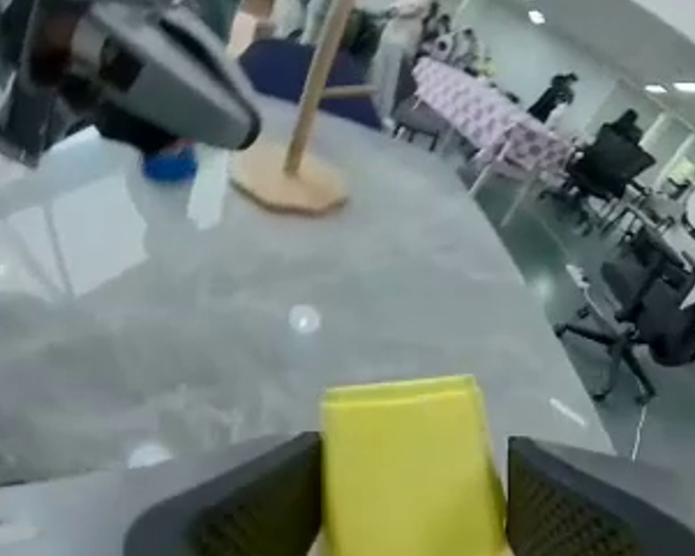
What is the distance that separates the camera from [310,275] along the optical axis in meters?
0.360

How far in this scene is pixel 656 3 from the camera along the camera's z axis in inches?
84.91

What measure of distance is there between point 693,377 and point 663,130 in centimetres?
588.1

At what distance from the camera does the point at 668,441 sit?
122.6 cm

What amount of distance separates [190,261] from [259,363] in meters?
0.122

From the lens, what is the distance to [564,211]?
10.601 feet

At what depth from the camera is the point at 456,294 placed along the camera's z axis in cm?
41.0

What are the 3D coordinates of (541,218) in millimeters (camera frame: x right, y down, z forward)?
(1735, -550, 2804)

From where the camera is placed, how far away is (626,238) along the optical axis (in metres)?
3.297

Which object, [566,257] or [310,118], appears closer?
[310,118]

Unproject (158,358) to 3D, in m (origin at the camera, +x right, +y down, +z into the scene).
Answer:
(-0.142, 0.059, 0.252)

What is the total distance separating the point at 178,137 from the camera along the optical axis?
18.9 cm

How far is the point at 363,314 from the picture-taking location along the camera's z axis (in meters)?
0.344

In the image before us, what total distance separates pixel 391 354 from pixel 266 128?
44.9 cm

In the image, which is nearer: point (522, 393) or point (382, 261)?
point (522, 393)

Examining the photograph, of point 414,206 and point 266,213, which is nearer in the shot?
point 266,213

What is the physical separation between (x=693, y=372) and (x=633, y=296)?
5.139 ft

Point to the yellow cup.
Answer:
(414,536)
